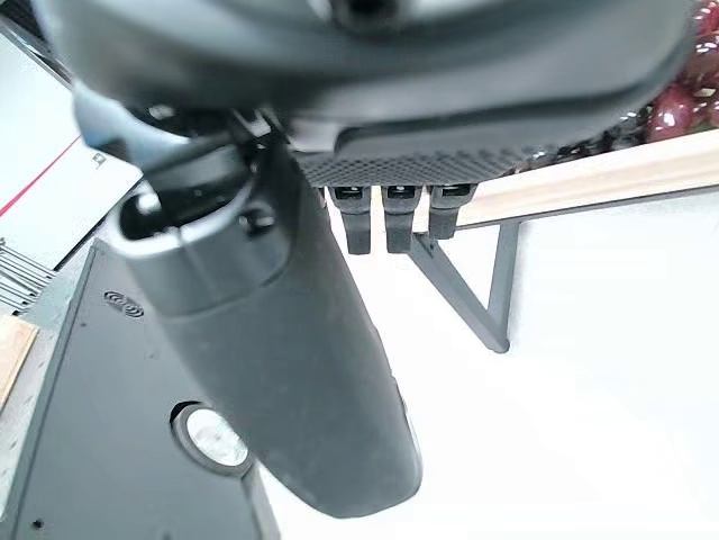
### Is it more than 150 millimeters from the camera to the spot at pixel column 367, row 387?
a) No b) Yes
a) No

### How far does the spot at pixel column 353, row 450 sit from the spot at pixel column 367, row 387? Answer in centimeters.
1.5 centimeters

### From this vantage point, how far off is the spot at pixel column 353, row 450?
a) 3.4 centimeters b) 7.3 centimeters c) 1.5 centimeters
b) 7.3 centimeters

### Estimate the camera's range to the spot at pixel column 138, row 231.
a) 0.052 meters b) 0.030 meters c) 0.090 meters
a) 0.052 meters

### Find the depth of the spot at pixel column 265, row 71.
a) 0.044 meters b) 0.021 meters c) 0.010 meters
a) 0.044 meters

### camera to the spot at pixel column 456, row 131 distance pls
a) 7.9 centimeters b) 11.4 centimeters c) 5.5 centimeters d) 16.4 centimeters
c) 5.5 centimeters

